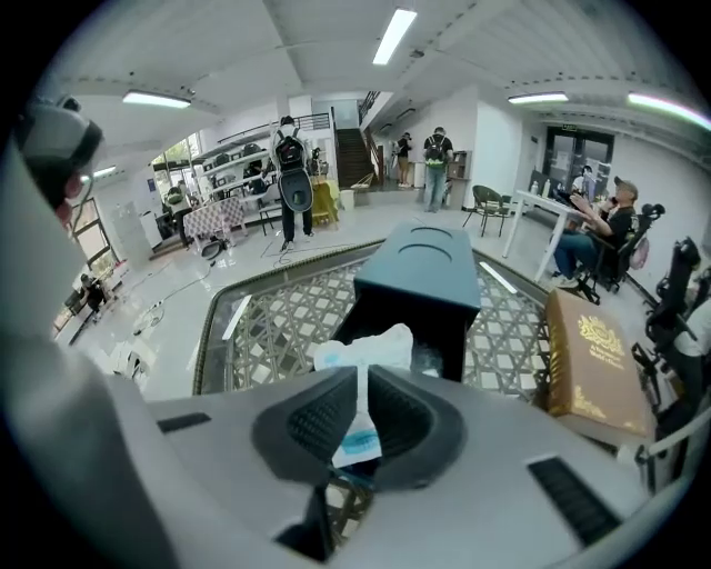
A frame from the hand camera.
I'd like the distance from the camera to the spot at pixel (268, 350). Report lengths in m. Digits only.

0.22

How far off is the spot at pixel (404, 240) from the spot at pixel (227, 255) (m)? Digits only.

2.87

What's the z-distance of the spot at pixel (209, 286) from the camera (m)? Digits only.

1.54

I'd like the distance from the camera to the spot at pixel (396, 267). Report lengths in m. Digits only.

0.22

